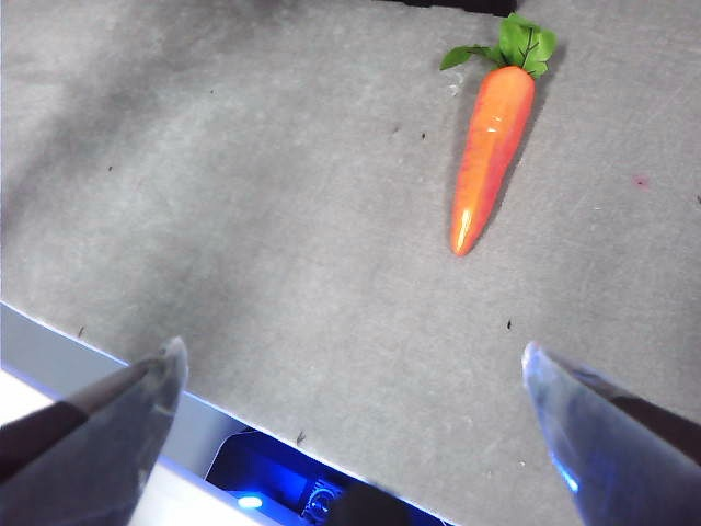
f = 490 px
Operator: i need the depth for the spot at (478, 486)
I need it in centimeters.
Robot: 30.5 cm
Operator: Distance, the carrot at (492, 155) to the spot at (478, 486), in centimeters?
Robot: 21.8 cm
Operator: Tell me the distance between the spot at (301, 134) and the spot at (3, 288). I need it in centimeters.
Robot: 31.0 cm
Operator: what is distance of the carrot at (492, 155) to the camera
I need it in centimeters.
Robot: 34.6 cm
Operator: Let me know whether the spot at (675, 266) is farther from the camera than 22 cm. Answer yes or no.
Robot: yes
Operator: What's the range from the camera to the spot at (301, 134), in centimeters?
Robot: 42.7 cm
